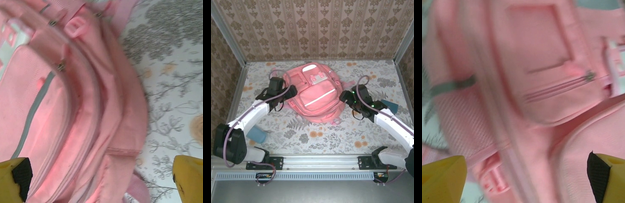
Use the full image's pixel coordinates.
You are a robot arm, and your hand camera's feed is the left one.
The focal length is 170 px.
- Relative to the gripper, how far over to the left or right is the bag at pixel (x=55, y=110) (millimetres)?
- About 50 mm left, I think.
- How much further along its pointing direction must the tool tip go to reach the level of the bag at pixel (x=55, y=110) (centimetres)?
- 9.7 cm forward.
